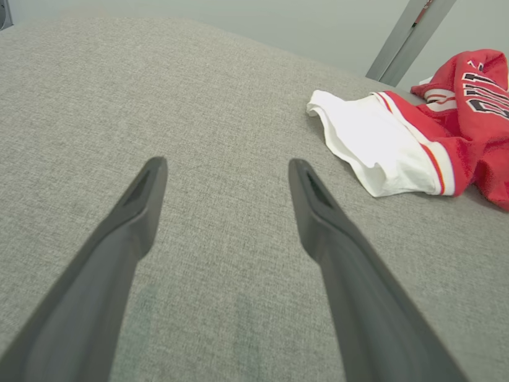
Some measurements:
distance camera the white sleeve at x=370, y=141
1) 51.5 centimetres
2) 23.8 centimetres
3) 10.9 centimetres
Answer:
2
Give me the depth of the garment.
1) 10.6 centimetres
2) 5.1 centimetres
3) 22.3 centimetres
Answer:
3
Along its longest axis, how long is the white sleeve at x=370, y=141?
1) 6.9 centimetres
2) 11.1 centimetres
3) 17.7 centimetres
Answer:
2
